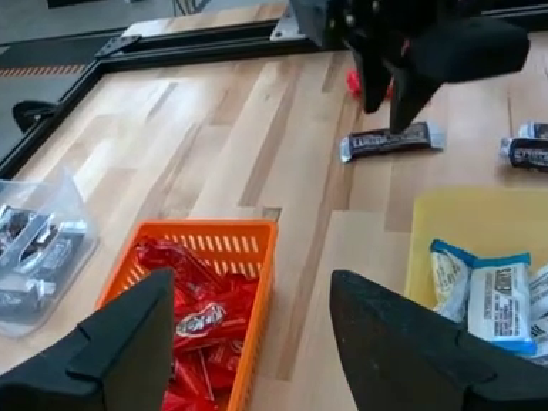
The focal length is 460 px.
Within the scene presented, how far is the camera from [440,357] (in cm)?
6.9

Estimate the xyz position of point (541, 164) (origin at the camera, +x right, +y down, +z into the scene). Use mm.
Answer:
(204, -32, 386)

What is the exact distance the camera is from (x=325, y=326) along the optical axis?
1.070 ft

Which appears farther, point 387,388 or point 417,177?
point 417,177

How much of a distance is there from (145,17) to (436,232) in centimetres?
368.6

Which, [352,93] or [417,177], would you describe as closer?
[417,177]

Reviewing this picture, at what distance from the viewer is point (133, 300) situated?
0.272 ft

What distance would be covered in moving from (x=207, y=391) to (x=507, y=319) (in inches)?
6.83

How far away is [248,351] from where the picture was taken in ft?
0.839

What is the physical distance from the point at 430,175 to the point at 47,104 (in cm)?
50.7

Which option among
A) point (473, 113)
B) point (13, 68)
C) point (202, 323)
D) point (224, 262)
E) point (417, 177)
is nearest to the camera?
point (202, 323)

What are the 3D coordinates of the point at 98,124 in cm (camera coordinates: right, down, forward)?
(-23.7, -10.9, 59.8)

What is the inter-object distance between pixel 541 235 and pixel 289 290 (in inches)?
6.58

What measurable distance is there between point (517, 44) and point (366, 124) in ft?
0.646

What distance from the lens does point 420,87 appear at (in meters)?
0.357

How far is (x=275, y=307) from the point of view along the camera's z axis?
34.3cm

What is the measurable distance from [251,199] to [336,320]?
33.2 centimetres

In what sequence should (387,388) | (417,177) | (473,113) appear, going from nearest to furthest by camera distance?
(387,388)
(417,177)
(473,113)

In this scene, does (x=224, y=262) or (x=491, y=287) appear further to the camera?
(x=224, y=262)

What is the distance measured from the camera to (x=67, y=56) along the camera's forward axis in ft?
10.814

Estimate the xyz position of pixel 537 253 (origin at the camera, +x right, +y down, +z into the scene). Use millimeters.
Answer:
(166, 31, 318)

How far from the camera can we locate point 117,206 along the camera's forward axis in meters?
0.464

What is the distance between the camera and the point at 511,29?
0.955ft
